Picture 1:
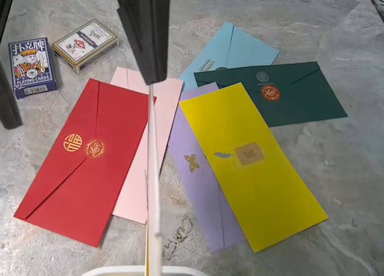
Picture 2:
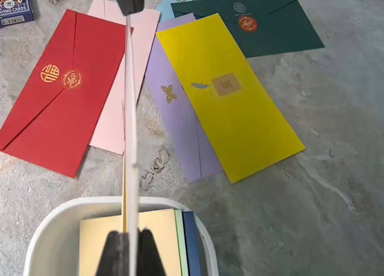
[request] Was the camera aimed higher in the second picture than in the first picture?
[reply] No.
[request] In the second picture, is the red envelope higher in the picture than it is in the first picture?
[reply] Yes.
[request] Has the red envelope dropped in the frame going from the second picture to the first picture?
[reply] Yes.
